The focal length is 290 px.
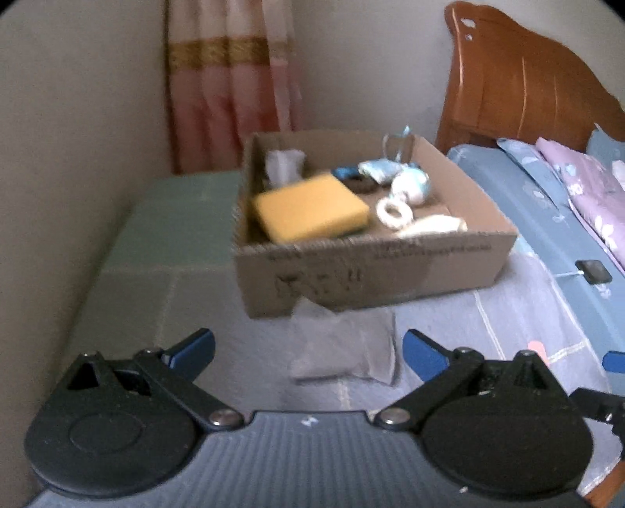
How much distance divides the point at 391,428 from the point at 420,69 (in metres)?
1.24

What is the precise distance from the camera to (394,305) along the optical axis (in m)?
0.25

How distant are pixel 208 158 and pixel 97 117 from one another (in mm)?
378

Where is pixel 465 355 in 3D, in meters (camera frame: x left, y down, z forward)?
(-0.055, 0.032, 0.088)

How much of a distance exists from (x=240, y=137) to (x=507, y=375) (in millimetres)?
688

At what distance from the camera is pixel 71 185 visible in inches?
9.20

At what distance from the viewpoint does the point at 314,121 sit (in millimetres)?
1020

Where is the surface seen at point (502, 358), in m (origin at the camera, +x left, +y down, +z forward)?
(-0.177, 0.087, 0.213)

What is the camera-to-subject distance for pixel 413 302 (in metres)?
0.26

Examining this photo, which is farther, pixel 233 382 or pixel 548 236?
pixel 548 236

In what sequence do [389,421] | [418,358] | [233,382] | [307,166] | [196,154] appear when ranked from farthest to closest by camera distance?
1. [196,154]
2. [307,166]
3. [233,382]
4. [418,358]
5. [389,421]

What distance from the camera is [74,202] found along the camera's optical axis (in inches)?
9.49

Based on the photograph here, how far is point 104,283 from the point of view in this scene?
0.26 meters

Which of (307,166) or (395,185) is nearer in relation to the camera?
(395,185)

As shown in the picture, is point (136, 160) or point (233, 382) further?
point (136, 160)

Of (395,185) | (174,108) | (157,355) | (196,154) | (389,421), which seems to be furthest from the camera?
(196,154)

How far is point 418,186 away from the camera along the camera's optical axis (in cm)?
31.4

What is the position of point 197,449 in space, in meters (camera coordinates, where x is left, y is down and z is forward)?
(0.023, 0.038, 0.048)

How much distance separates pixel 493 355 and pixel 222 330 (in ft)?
0.79

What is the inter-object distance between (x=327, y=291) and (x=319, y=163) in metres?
0.25

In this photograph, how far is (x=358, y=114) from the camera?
102.5 centimetres

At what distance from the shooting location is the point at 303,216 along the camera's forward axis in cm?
26.6

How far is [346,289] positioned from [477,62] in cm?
110.4
